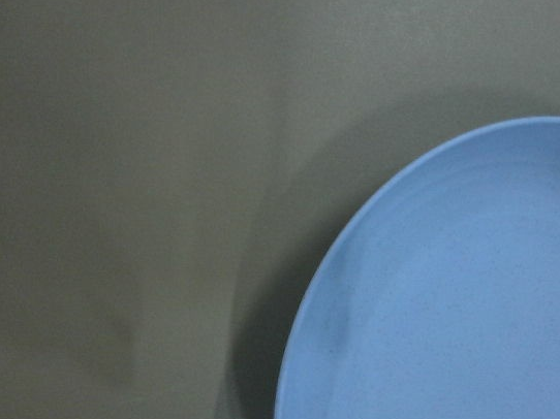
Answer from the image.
Is the gap between the camera and point 210,189 smaller than 10 cm?
Answer:
nope
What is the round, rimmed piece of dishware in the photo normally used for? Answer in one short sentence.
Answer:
It is normally used for holding or serving food.
Along the viewing direction, how far away is the plate near 483,309 (centimetres)? Round it.
Answer:
20 cm
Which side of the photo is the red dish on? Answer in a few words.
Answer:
The dish is blue, on the right.
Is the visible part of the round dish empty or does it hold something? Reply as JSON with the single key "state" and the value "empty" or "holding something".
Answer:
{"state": "empty"}
